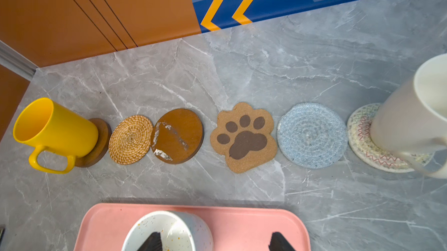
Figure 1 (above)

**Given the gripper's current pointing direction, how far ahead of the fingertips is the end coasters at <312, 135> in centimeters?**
Approx. 18.9 cm

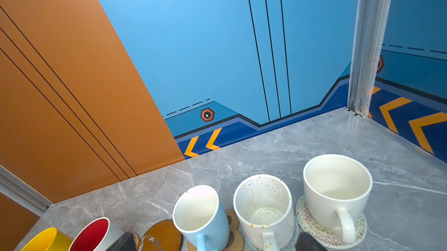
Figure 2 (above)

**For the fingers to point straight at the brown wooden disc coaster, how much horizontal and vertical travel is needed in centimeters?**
12.1 cm left, 25.8 cm down

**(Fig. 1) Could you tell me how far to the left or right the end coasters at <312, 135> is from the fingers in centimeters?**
15.7 cm right

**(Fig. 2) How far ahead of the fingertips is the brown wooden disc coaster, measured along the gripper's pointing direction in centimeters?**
Approx. 17.1 cm

